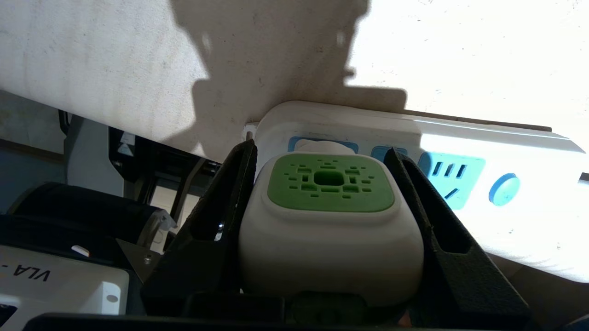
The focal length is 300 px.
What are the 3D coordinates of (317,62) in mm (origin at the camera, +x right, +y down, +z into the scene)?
(12, -56, 159)

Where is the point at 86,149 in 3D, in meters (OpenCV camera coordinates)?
(-0.511, -0.048, 0.735)

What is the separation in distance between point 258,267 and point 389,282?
0.032 metres

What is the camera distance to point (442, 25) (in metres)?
0.147

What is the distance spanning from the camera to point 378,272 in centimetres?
7.3

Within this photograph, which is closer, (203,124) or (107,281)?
(203,124)

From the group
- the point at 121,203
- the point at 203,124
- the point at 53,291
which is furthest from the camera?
the point at 121,203

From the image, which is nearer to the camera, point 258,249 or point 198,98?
point 258,249

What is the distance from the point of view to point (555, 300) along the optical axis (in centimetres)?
108.0

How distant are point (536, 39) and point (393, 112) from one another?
0.250 ft

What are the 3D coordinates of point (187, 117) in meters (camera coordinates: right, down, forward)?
(-0.065, -0.031, 0.181)

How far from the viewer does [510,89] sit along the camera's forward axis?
6.47 inches

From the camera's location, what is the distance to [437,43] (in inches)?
6.00

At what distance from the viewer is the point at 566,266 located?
23.8 cm

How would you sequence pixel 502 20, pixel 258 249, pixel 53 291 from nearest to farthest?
pixel 258 249 < pixel 502 20 < pixel 53 291

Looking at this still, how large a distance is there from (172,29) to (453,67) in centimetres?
14.7

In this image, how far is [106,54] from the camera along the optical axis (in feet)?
0.524

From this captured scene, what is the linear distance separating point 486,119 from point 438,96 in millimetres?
34

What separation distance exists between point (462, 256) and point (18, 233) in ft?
1.411

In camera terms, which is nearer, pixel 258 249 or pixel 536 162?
pixel 258 249

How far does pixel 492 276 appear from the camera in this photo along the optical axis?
71 millimetres

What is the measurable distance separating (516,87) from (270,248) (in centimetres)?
16.8

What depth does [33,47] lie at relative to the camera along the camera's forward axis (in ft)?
0.522
